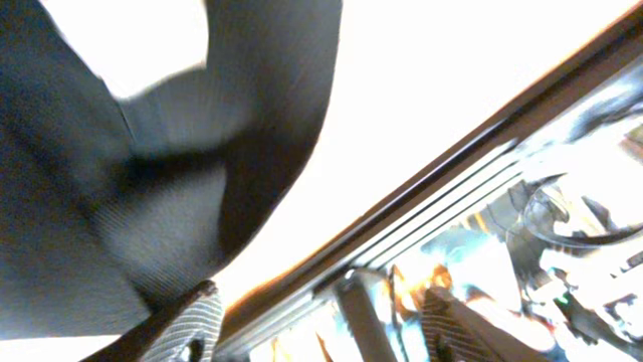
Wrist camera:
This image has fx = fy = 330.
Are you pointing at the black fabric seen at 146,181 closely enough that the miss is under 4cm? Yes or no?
No.
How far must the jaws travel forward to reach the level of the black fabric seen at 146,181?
6.1cm.
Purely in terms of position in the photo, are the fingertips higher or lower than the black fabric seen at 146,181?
Lower.
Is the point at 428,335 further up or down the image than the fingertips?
Down.
